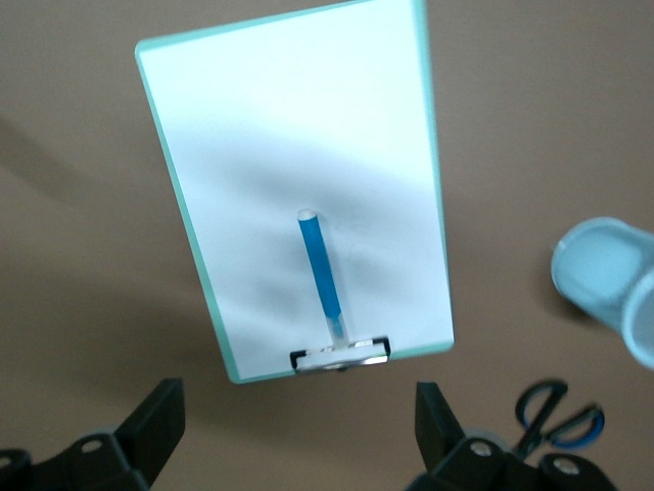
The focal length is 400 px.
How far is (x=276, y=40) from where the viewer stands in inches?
11.85

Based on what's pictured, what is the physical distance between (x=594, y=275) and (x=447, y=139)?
0.514 feet

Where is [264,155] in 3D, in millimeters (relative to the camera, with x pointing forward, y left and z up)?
(326, 54, 75)

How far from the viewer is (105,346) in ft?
1.24

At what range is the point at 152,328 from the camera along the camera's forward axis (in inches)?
14.66

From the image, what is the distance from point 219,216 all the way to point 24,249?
0.584 feet

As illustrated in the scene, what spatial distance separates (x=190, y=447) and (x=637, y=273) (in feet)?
1.42

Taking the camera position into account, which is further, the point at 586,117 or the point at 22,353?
the point at 22,353

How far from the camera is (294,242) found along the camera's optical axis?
0.35 meters

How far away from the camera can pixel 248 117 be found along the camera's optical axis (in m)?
0.32

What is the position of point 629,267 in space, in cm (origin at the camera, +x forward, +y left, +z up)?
(27.9, -21.4, -1.4)

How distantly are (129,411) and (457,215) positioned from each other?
1.232ft

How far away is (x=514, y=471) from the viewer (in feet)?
0.33

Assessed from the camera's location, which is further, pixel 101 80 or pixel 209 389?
pixel 209 389

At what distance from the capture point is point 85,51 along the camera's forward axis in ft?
0.99

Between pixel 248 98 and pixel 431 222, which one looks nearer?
pixel 248 98

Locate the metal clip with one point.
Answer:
(341, 355)

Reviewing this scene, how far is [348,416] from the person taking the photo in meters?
0.41
